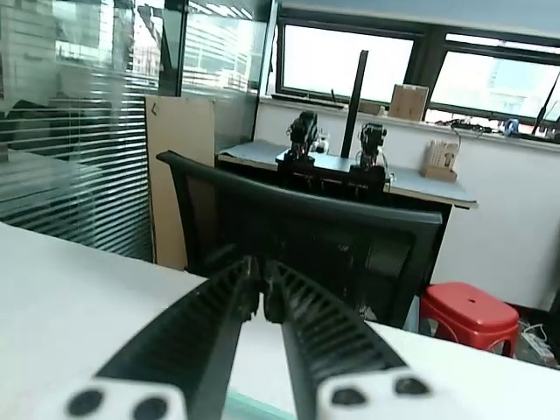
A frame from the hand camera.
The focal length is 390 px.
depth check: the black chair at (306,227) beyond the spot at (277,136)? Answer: No.
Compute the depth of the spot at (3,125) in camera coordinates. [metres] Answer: 1.022 m.
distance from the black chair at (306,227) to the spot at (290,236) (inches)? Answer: 1.5 in.
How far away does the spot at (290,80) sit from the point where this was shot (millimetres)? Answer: 2654 mm.
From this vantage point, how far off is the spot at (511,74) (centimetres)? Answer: 234.7 cm.
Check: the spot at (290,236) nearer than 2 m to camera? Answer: Yes.
